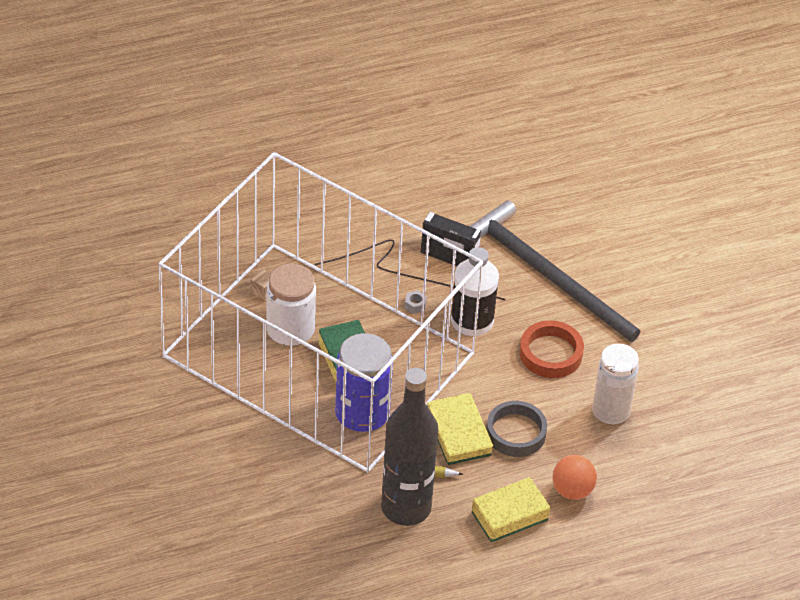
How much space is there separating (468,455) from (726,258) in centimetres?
61.6

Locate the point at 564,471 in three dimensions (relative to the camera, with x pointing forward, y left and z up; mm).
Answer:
(3778, -245, -255)

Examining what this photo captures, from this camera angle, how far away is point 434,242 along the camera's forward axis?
4.109m

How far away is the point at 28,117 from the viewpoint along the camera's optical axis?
4.313 metres

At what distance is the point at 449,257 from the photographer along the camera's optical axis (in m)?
4.119

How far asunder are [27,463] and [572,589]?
0.839m

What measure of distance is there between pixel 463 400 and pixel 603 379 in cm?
22.1

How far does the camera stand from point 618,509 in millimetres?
3810

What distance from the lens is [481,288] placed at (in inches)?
155.42

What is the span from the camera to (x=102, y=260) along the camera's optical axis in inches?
161.46

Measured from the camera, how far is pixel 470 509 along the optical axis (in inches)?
149.51

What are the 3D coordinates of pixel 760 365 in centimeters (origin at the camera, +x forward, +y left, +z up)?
(401.3, -57.0, -10.4)

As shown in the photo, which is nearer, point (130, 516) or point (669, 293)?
point (130, 516)

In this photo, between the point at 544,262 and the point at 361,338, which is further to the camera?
the point at 544,262

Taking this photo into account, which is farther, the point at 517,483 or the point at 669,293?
the point at 669,293

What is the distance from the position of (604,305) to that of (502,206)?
264 millimetres

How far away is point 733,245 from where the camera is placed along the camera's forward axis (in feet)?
13.729
